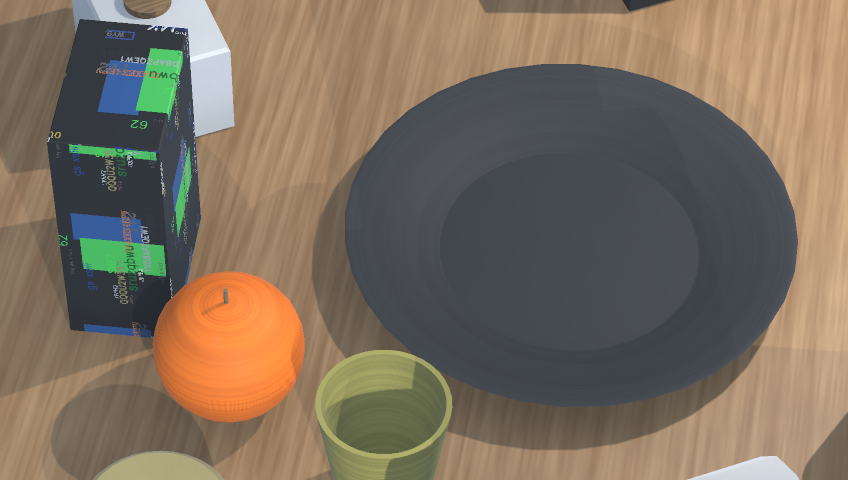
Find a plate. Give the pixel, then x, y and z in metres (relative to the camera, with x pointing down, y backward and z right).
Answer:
(571, 235), at (-0.003, -1.716, 0.087)

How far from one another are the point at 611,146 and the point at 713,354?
0.582 feet

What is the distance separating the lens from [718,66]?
5.947ft

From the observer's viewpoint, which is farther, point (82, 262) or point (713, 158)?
point (713, 158)

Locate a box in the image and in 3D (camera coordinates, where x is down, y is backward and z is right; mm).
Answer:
(125, 175), at (-35, -1561, -160)

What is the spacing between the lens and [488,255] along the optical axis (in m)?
1.705

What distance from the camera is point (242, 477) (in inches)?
63.14

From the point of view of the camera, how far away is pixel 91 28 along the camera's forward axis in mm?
1602

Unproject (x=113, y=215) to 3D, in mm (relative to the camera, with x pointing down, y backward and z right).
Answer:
(-13, -1587, -169)

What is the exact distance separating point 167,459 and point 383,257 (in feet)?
0.648

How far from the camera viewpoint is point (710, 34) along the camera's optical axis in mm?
1831

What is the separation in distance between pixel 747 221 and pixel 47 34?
455mm

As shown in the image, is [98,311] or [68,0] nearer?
[98,311]

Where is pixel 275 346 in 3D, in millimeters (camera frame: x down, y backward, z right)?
(58, -1583, -81)

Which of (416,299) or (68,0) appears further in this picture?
(68,0)

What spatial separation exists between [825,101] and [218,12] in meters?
0.384

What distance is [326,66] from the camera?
5.933 ft

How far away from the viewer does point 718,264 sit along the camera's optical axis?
1698 millimetres

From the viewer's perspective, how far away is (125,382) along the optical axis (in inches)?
64.78
